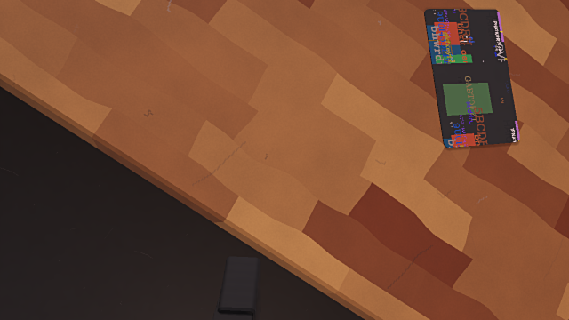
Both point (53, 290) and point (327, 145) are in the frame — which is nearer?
point (327, 145)

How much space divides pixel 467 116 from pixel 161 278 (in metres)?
0.646

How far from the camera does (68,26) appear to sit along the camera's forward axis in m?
0.287

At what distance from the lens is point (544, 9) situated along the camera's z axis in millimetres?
374

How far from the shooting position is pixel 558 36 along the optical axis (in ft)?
1.228

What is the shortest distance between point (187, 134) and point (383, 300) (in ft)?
0.459

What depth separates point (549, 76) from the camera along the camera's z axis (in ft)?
1.206

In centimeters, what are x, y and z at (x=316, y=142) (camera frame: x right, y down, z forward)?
(1.8, -1.0, 31.6)

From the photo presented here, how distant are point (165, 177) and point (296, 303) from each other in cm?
68.4

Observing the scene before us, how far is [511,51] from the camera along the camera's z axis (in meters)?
0.362

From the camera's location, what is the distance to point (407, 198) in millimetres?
327

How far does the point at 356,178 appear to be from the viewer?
320mm

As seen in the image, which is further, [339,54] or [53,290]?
[53,290]

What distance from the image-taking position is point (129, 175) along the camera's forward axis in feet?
2.907

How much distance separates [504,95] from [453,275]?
0.382ft

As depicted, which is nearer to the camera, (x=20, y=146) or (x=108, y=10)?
(x=108, y=10)

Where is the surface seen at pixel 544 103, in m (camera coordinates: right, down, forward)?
(0.166, -0.036, 0.363)
